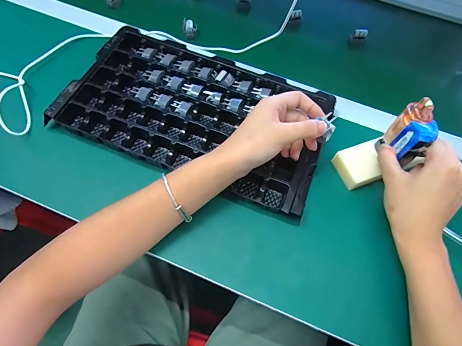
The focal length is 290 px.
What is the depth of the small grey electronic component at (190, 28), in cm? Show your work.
Edges: (190, 18), (190, 39)
Physical span ≈ 3.7 cm
Span in pixels = 39 - 18 = 21 px
Depth = focal length * physical span / span in pixels = 290 * 3.7 / 21 = 51.1 cm
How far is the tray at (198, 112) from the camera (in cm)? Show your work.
Edges: (64, 88), (311, 182)
Physical span ≈ 38.2 cm
Span in pixels = sqrt((311 - 64)^2 + (182 - 88)^2) = 264 px
Depth = focal length * physical span / span in pixels = 290 * 38.2 / 264 = 42.0 cm
